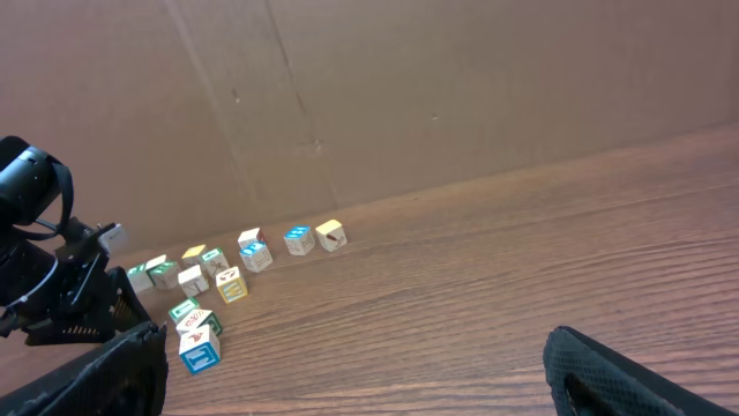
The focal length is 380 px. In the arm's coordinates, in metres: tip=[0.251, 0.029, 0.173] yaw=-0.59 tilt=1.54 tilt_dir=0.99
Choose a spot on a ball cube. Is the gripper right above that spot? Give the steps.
Ball cube: pixel (298, 237)
Spot straight below the gripper: below the picture
Offset right in the picture ≈ -0.147 m
Offset up in the picture ≈ 0.384 m
Picture right, in the arm's axes = (cos(yaw), sin(yaw)) = (cos(-0.59), sin(-0.59)) = (0.831, -0.556)
Picture up, in the arm's axes = (-sin(yaw), cos(yaw)) = (0.556, 0.831)
Move = offset right × picture right + offset up × picture up = -0.147 × (0.831, -0.556) + 0.384 × (0.556, 0.831) = (0.091, 0.401) m
Target = tip + move = (0.251, 0.029) + (0.091, 0.401) = (0.342, 0.430) m
Length of the move = √(0.091² + 0.401²) = 0.411 m
Lined up (within 0.02 m)? 0.411 ≥ 0.02, so no
